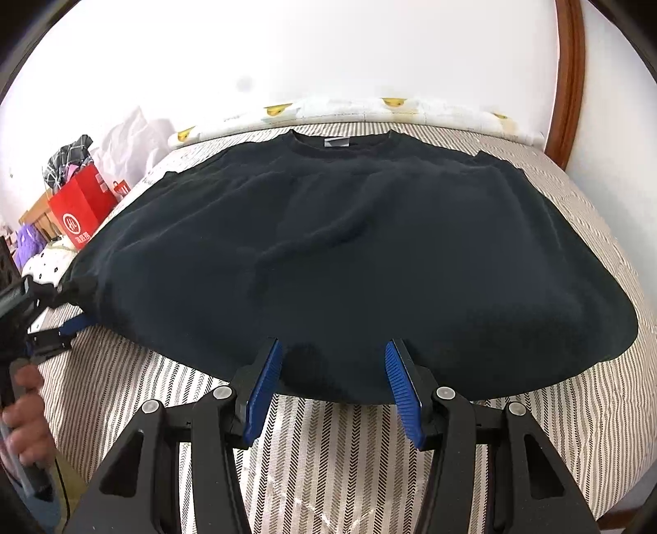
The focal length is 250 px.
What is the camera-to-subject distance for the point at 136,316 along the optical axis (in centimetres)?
15.1

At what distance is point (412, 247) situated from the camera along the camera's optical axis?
0.588 feet

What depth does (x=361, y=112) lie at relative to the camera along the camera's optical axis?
1.395ft

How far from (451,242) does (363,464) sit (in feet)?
0.54

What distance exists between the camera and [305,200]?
22.7 cm

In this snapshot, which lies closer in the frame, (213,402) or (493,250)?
(213,402)

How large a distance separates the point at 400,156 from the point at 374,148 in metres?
0.04

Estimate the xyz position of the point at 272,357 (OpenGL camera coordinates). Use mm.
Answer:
(-27, -36, -109)

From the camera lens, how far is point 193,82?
0.39 m

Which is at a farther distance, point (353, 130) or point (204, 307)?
point (353, 130)

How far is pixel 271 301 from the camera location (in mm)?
157

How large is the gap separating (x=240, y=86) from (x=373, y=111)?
0.29 metres

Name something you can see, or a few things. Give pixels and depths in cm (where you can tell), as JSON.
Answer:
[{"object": "white wall", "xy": [329, 54]}, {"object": "white plastic bag", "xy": [132, 136]}, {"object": "bed", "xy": [537, 412]}, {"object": "brown wooden trim strip", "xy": [569, 74]}, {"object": "black sweater", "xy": [349, 255], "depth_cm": 17.9}, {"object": "red shopping bag", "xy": [80, 206]}]

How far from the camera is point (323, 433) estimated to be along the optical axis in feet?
0.41

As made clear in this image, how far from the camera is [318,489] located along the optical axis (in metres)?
0.10

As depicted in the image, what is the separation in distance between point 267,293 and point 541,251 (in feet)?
0.75

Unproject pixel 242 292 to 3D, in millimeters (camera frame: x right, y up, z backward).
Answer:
(-59, -10, -161)

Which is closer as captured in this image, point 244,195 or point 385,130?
point 244,195
